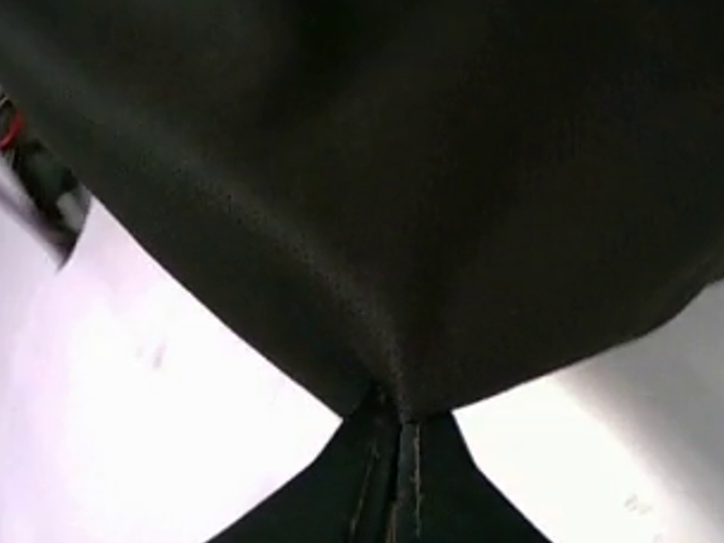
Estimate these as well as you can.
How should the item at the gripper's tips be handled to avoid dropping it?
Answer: Keep a firm pinch and move slowly.
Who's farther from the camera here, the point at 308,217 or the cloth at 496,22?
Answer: The cloth at 496,22.
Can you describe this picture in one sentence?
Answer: A dark piece of fabric is pinched between two black gripper fingers above a bright white surface, with a blurry dark object at the left edge.
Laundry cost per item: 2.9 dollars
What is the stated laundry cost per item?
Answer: The laundry cost is 2.9 dollars per item.
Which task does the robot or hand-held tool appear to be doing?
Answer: It seems to be gripping and lifting or moving a piece of dark fabric.
